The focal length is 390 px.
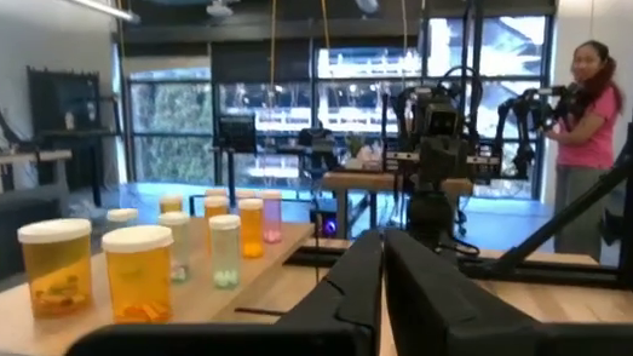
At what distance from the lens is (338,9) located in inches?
168.77

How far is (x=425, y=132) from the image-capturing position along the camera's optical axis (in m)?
0.629

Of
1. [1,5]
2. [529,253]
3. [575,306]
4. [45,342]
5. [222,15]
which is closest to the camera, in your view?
[45,342]

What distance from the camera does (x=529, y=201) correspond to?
3845 millimetres

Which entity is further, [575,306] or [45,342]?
[575,306]

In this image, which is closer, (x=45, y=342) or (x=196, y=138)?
(x=45, y=342)

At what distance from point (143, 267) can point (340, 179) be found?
6.076 ft

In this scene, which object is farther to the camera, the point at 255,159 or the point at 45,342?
the point at 255,159

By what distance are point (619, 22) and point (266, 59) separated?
11.647ft

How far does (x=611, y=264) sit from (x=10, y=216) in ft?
11.359

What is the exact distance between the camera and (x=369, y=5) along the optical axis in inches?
157.62

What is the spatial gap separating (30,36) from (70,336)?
15.361ft

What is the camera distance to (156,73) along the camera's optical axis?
4.866 metres

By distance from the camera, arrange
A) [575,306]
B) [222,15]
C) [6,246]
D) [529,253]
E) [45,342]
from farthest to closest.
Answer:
[222,15] > [6,246] > [529,253] > [575,306] > [45,342]

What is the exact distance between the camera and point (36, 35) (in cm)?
397.7

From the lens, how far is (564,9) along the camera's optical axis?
11.896 feet

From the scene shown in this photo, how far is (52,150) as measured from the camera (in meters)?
3.512

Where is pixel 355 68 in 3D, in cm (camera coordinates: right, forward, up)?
(43.2, 429.7, 120.6)

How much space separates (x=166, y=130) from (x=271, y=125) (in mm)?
1348

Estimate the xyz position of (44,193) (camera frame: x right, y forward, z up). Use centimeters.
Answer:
(-216.8, 326.3, -12.1)

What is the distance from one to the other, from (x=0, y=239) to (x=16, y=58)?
1.905 m

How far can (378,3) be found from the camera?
417.4cm

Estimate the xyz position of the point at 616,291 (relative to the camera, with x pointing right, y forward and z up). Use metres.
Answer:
(0.535, 0.655, -0.202)
